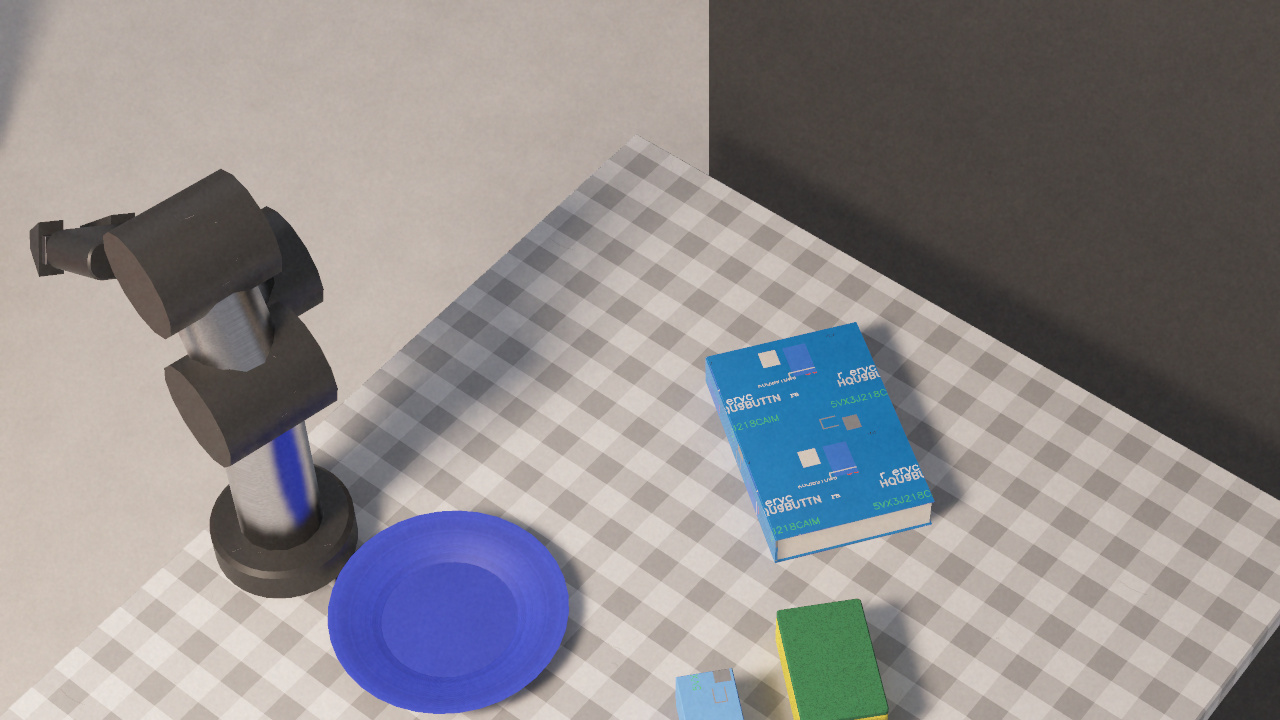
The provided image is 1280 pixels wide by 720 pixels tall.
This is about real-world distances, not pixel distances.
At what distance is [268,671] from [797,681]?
0.399 metres

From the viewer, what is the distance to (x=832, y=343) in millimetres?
2058

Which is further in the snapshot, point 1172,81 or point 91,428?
point 91,428

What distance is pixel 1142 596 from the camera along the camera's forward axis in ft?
6.353

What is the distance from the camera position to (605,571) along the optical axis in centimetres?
196.1

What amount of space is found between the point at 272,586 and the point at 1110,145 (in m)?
0.751

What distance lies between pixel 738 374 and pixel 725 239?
175 millimetres

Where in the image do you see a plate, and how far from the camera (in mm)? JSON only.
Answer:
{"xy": [448, 612], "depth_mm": 1936}

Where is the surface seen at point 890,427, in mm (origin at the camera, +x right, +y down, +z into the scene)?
(198, 53, 2003)

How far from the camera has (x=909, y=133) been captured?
2.198 metres

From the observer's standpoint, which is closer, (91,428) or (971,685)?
(971,685)

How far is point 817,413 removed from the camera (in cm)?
201.4

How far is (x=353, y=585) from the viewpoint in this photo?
6.368ft

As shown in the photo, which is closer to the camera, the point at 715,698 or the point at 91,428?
the point at 715,698

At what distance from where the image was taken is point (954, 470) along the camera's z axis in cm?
201.4

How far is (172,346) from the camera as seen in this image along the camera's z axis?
9.745 feet

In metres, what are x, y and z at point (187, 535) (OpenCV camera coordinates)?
(-0.500, 0.194, 2.801)

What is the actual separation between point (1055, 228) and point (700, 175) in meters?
0.311
